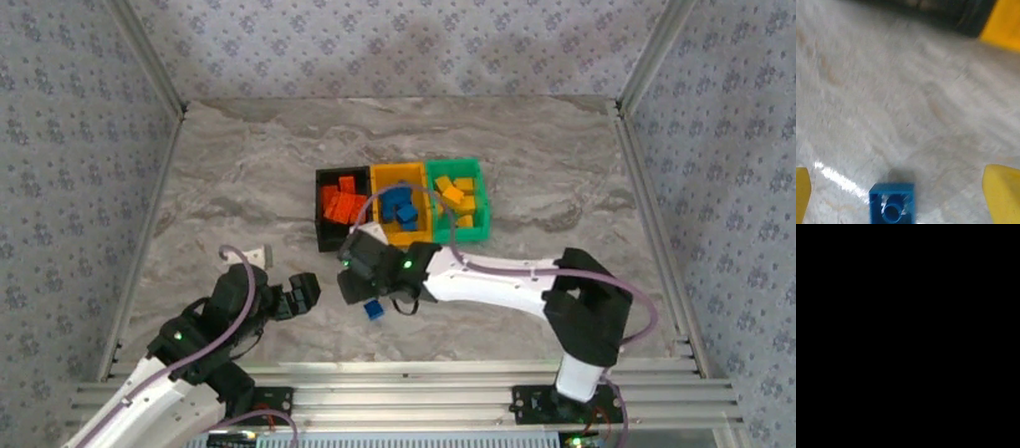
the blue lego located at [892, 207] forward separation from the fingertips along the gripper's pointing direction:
3.5 cm
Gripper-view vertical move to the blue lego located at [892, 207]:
down
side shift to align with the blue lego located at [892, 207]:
0.2 cm left
